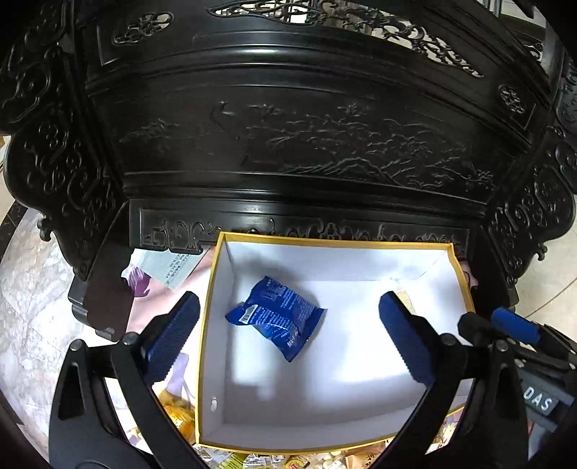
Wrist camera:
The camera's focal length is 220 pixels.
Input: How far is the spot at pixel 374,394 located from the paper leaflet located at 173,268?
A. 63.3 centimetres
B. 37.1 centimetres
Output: B
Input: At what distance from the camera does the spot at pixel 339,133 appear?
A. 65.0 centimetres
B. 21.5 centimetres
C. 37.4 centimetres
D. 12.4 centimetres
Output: B
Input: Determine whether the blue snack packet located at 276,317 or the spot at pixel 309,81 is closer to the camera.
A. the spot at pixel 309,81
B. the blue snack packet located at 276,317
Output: A
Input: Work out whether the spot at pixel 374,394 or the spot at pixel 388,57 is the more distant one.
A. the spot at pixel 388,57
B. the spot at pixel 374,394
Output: B
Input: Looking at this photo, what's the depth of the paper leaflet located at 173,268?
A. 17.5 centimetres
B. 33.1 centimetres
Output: B
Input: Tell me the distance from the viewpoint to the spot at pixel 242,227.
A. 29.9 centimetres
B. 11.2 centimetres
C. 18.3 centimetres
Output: A
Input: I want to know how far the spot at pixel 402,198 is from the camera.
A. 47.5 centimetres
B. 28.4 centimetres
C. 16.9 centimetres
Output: B
